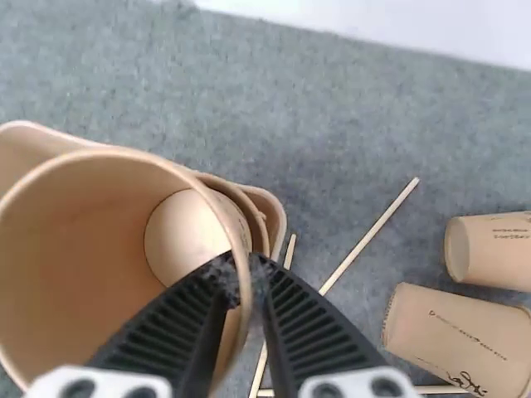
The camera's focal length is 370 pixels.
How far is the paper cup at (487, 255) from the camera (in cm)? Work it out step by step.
True size ≈ 5.4 cm
Edge pixels: (487, 215), (487, 285)
Apparent size = 285 - 215 = 70 px
Depth = focal length · true size / apparent size = 370 · 5.4 / 70 = 28.5 cm
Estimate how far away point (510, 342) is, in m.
0.242
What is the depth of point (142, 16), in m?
0.391
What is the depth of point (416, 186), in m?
0.345
